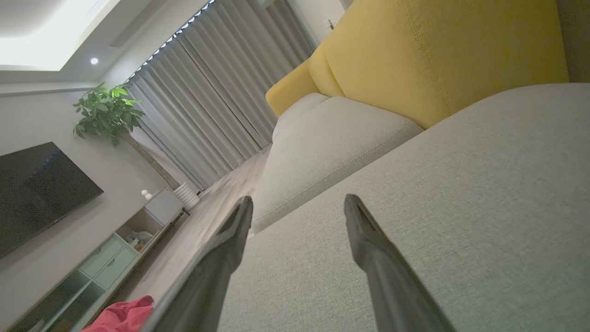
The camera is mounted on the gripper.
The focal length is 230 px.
Relative to the camera, the low media cabinet at (x=115, y=258) sits at a depth of 1.96 meters.
The 3D distance between the low media cabinet at (x=115, y=258) and the point at (x=56, y=185) comes to 0.94 meters.
Ranking the point at (x=98, y=102) and the point at (x=427, y=251) by depth, the farther comes out as the point at (x=98, y=102).
Between the point at (x=522, y=244) and the point at (x=163, y=186), the one more in the foreground is the point at (x=522, y=244).
